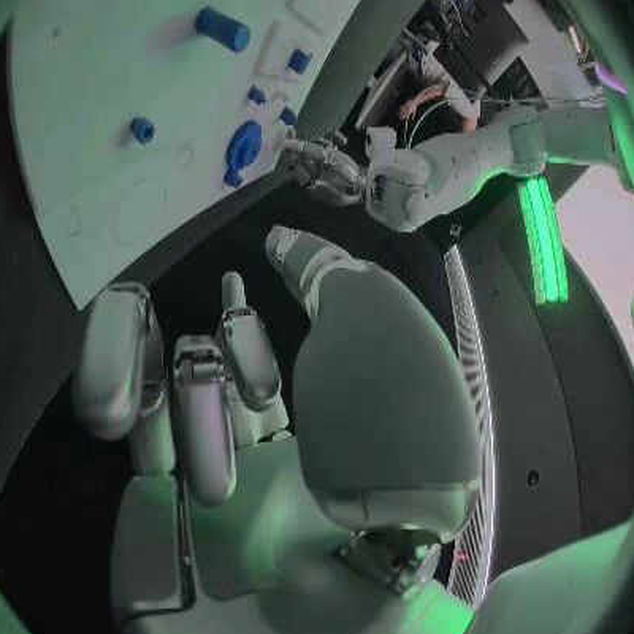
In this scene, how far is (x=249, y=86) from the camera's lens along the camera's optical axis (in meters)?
0.178

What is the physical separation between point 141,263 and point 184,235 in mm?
86

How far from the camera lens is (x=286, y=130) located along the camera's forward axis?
33.6 cm

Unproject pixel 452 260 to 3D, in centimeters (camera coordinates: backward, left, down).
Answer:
(-229.5, -165.2, -53.4)

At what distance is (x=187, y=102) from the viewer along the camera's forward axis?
12.5 centimetres

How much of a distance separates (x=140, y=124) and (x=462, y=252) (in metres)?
2.843

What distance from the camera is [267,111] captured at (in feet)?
0.797

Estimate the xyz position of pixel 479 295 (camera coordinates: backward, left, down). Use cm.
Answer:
(-173.0, -155.8, -15.8)

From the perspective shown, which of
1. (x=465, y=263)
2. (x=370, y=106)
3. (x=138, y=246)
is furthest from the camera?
(x=465, y=263)

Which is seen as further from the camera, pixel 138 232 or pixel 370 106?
pixel 370 106

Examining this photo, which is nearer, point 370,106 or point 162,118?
point 162,118

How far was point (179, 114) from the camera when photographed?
0.127 metres

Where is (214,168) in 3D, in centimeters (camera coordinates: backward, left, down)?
(-23.2, 13.0, -15.7)

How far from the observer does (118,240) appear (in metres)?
0.144

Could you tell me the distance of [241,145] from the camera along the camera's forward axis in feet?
0.762

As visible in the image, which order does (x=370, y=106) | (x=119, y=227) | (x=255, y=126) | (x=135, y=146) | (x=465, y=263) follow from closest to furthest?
(x=135, y=146) < (x=119, y=227) < (x=255, y=126) < (x=370, y=106) < (x=465, y=263)

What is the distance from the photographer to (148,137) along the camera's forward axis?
0.094 meters

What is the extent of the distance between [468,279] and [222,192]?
2.411 metres

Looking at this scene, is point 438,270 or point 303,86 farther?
point 438,270

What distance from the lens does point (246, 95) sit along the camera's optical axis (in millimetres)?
186

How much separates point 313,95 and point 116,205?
0.370 metres

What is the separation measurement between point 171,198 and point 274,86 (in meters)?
0.177

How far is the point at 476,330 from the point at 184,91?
7.039 ft
